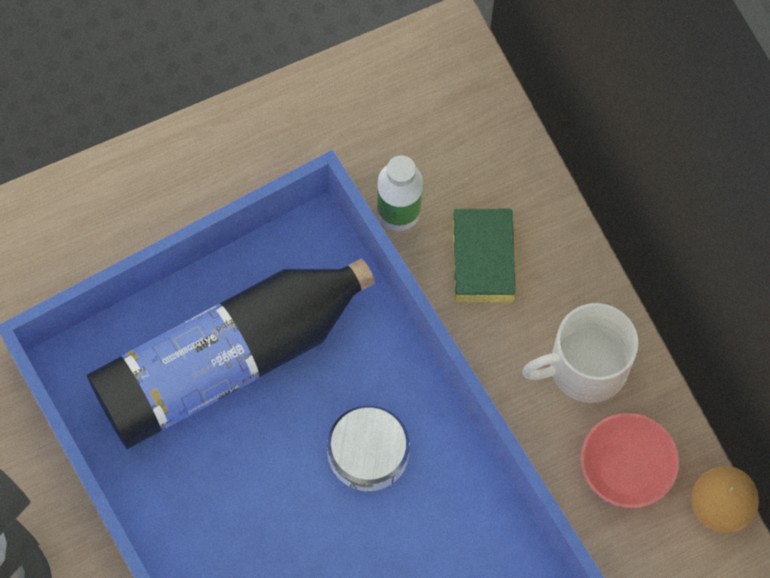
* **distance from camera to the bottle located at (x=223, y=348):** 2.11 metres
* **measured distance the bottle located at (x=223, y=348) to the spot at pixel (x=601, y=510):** 0.43 metres
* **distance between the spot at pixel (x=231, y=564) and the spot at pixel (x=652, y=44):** 0.68 metres
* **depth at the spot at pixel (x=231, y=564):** 2.11 metres
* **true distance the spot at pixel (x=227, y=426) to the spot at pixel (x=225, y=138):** 0.34 metres
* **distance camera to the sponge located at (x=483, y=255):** 2.21 metres
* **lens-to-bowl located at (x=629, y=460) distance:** 2.16 metres
